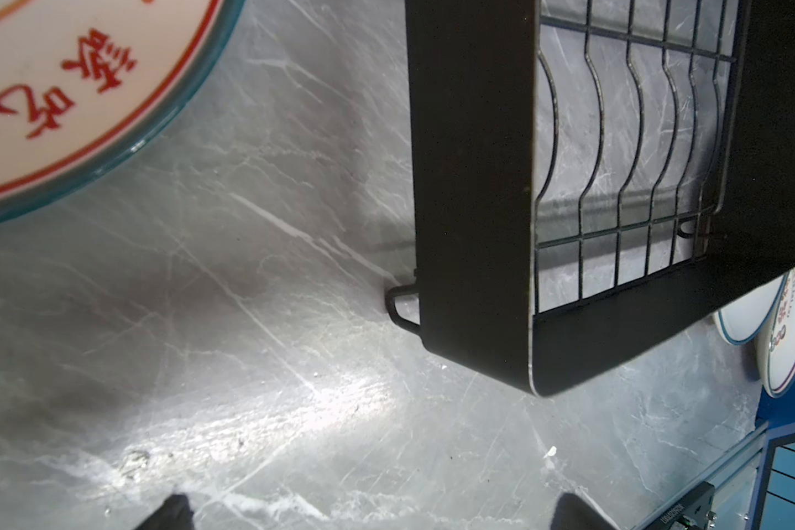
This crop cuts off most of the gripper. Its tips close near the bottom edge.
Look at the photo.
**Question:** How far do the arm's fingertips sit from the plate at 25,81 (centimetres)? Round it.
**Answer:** 13 centimetres

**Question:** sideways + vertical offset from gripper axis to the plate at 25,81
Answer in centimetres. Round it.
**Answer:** left: 8 centimetres and up: 9 centimetres

